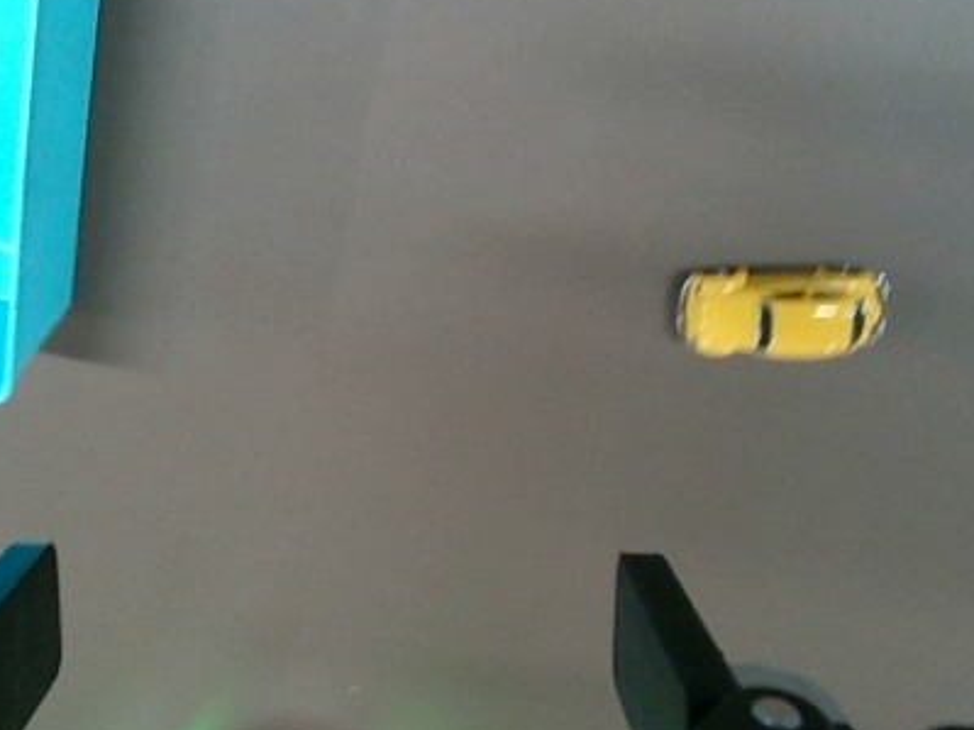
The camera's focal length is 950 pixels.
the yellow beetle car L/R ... right
